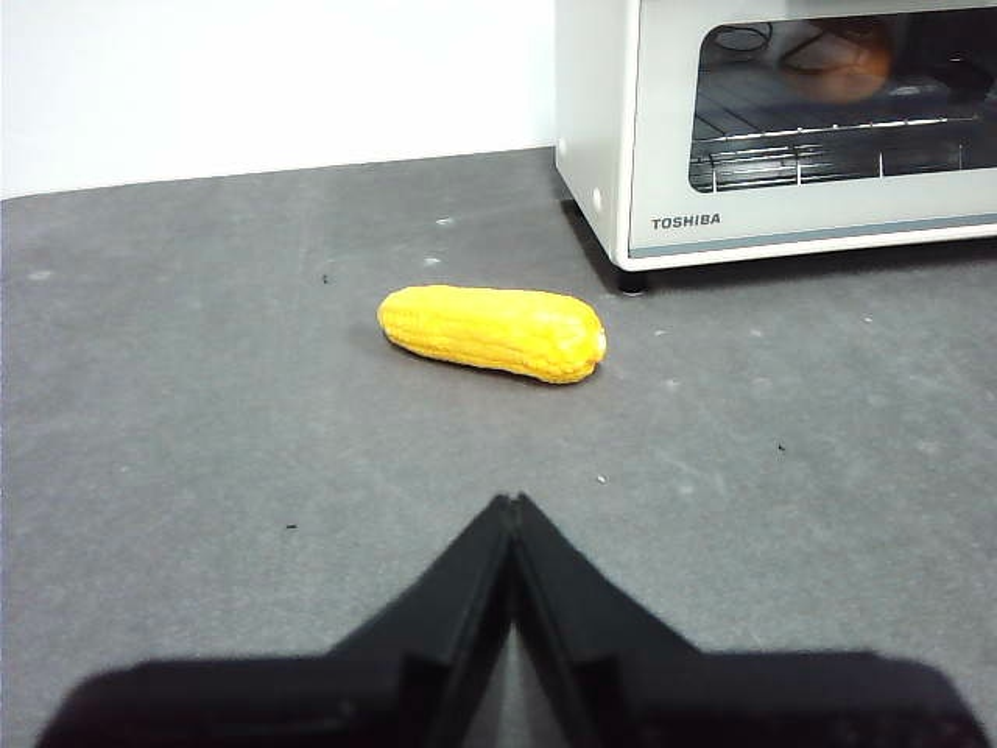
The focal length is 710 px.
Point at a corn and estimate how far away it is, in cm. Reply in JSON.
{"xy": [546, 335], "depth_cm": 35.1}
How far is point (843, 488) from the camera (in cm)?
29.8
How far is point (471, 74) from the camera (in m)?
0.695
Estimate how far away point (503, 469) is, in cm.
31.8
